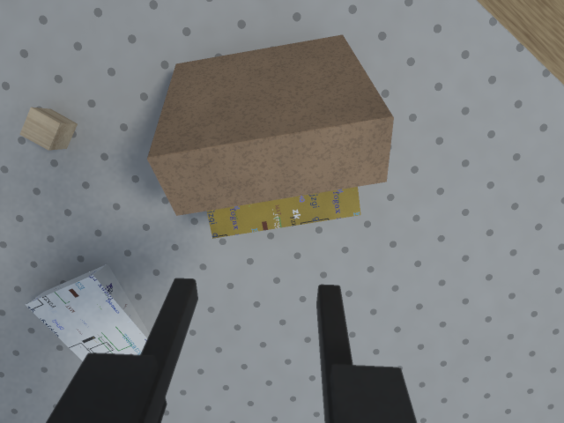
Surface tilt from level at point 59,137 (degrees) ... 89°
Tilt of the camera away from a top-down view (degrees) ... 13°
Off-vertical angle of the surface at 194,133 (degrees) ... 32°
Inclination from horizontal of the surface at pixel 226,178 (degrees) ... 32°
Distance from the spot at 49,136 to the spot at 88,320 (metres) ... 0.169 metres
